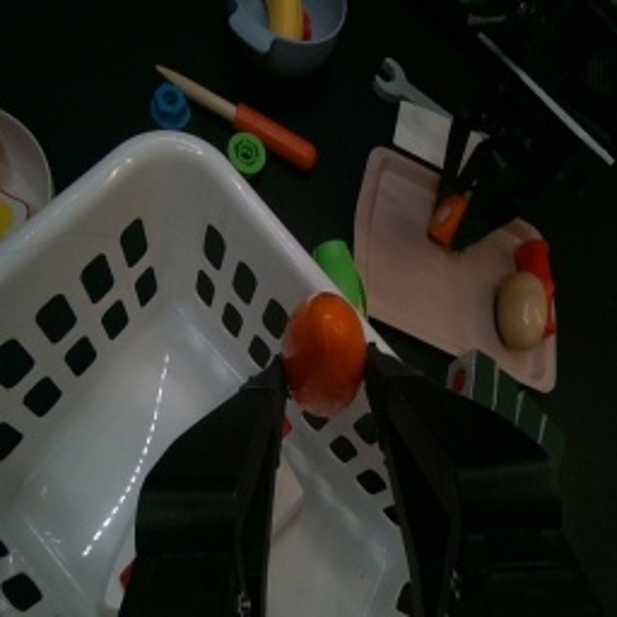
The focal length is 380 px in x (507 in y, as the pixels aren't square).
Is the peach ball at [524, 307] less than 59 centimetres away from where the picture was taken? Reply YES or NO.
YES.

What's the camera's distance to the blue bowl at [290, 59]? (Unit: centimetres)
The depth of the blue bowl at [290, 59] is 33.5 centimetres.

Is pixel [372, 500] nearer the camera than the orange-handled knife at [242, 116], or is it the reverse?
Between pixel [372, 500] and the orange-handled knife at [242, 116], the lens is nearest to pixel [372, 500].

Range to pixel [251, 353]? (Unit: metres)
Looking through the camera, pixel [251, 353] is about 0.267 metres away.

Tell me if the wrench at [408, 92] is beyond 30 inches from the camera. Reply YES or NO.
NO.

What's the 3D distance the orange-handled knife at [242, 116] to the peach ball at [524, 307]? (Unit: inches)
The straight-line distance between the orange-handled knife at [242, 116] and the peach ball at [524, 307] is 11.3 inches.

